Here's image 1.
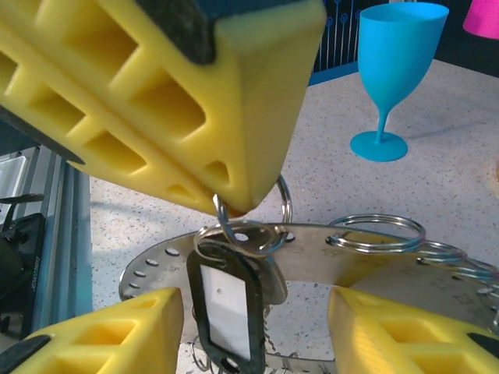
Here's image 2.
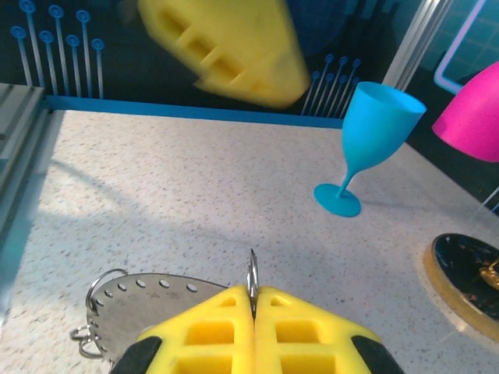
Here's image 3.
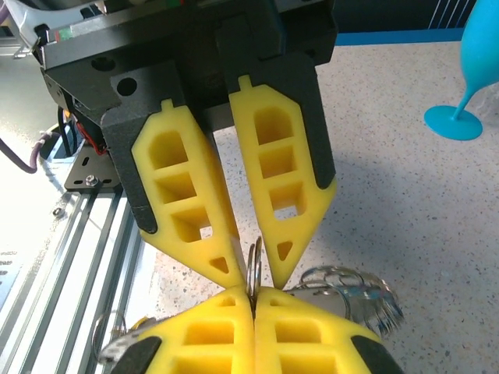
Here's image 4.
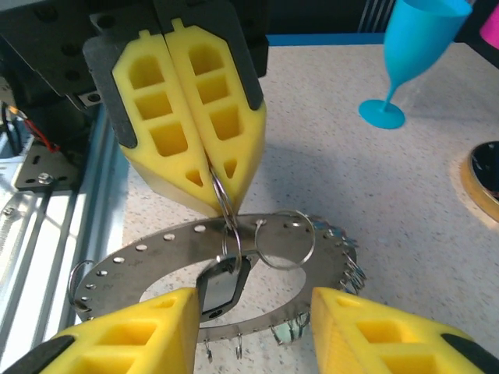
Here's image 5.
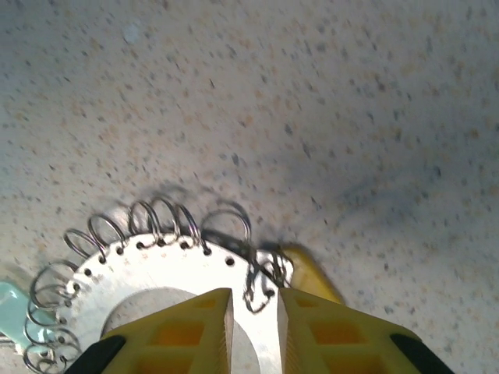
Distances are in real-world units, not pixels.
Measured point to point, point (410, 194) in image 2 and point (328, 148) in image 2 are 6.8 in apart.
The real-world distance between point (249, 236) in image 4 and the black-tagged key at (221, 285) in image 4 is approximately 1.2 in.
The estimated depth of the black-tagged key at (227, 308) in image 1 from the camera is 3.7 in.
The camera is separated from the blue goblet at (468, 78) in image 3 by 14.4 in.
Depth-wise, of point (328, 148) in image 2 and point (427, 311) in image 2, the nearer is point (427, 311) in image 2.
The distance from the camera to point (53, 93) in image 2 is 21.2 in.
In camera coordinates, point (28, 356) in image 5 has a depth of 6.8 in.
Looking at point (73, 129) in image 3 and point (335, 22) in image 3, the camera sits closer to point (335, 22) in image 3.
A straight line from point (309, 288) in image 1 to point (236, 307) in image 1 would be 7.6 in long.
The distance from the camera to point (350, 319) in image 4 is 2.8 in.
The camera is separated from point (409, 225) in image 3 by 12.7 in.
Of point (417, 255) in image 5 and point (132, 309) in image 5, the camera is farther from point (132, 309) in image 5.
